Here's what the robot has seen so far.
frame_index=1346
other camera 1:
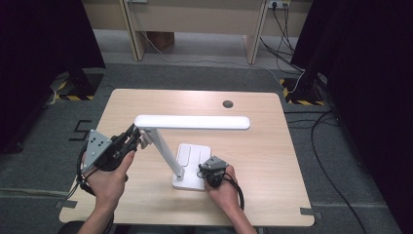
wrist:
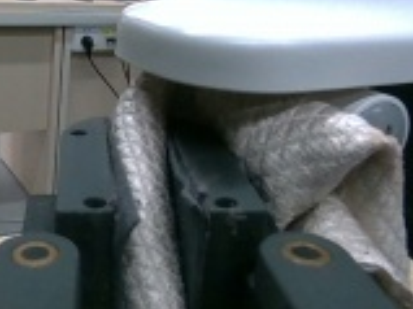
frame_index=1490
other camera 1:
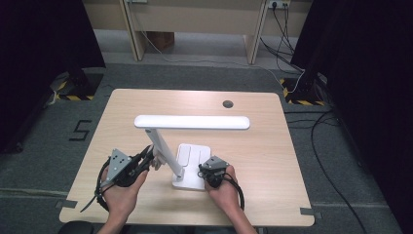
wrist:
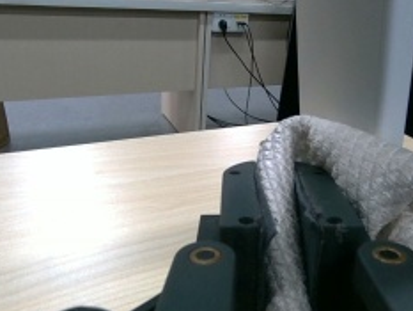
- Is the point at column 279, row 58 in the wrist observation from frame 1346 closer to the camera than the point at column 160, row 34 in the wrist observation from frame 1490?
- Yes
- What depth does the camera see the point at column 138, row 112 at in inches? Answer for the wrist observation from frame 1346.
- 3.9 inches
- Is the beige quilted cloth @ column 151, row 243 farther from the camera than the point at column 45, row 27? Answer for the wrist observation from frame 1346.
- No
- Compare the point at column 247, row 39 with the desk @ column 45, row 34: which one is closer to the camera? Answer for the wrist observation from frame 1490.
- The desk @ column 45, row 34
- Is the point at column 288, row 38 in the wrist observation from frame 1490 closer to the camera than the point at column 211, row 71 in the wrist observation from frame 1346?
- No
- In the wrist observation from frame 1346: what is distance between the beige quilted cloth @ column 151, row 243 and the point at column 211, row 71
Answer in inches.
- 1.1 inches
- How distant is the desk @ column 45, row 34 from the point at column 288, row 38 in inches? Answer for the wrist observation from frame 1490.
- 41.5 inches
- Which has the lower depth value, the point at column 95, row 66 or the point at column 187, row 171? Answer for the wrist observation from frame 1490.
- The point at column 187, row 171
